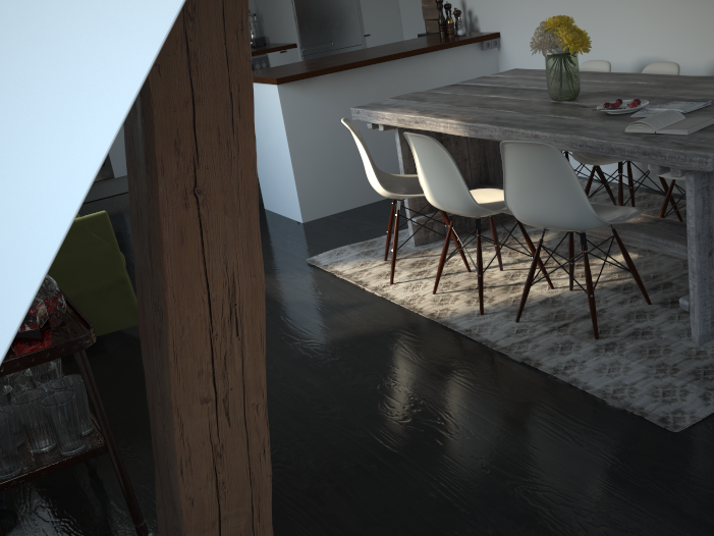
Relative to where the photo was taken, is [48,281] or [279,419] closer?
[48,281]

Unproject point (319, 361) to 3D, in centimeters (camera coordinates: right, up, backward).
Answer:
(-15, -38, -369)

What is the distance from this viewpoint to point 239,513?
1.43 metres

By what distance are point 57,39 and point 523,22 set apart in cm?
560

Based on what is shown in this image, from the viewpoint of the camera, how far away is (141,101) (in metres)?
1.26

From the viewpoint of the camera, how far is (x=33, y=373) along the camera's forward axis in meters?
2.70

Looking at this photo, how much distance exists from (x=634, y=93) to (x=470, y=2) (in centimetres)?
267

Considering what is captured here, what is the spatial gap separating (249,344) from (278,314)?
115 inches

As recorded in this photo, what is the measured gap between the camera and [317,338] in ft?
12.9

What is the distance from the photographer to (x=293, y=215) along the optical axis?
5.87 m

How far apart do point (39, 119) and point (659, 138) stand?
9.00 ft

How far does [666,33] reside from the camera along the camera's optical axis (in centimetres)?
487

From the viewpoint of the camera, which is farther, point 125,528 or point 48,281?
point 125,528

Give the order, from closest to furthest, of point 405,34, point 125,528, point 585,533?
1. point 585,533
2. point 125,528
3. point 405,34

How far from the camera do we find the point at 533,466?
2.69 metres

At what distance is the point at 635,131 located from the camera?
10.5 feet

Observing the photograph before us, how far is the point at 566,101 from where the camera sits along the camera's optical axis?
400 cm

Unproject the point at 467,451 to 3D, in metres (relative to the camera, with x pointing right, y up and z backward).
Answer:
(0.35, -0.58, -2.83)

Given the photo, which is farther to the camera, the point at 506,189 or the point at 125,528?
the point at 506,189

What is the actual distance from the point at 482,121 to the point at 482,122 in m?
0.03

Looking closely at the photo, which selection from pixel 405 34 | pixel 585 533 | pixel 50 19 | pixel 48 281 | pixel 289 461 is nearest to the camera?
pixel 50 19

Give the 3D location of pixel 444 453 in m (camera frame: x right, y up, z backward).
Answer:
(0.28, -0.59, -2.84)

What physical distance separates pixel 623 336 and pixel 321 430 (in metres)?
1.22
